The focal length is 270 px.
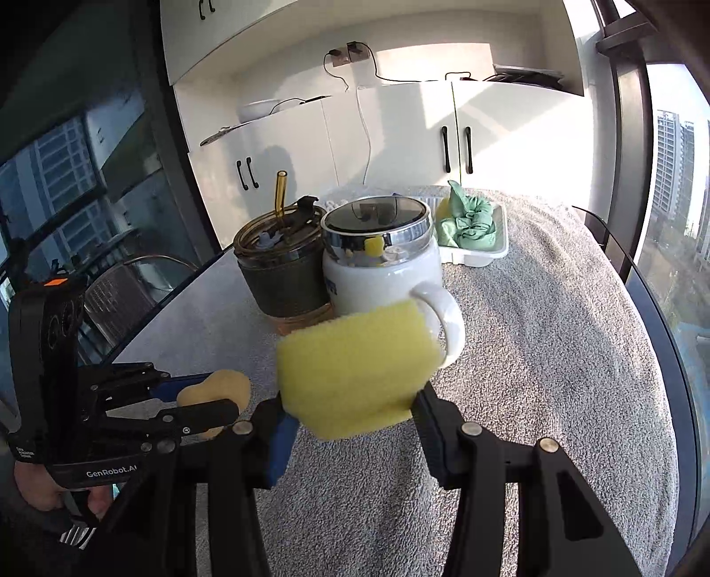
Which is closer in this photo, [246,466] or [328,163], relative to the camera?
[246,466]

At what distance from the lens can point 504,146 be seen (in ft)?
1.750

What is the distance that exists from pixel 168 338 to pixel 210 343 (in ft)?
0.300

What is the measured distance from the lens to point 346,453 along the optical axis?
171 mm

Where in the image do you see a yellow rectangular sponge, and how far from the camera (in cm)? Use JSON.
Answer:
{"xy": [355, 366], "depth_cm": 9.1}

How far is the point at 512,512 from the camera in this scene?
11.1 cm

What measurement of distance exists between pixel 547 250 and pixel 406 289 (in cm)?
29.8

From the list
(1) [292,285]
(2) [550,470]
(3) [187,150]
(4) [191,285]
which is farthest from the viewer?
(3) [187,150]

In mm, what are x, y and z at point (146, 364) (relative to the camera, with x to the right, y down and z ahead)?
(-175, 47, 174)

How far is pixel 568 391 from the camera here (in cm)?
16.2

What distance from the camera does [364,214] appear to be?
176mm

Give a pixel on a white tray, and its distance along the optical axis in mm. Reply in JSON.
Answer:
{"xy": [471, 255], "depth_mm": 296}

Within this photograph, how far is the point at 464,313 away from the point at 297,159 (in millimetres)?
807

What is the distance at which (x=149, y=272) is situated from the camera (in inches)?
70.74

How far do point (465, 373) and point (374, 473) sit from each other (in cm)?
10.6

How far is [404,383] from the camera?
3.64 inches

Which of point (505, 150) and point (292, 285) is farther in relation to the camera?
point (505, 150)

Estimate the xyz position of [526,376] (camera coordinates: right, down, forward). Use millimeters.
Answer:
(139, 56, 186)

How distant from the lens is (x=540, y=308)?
0.787 feet
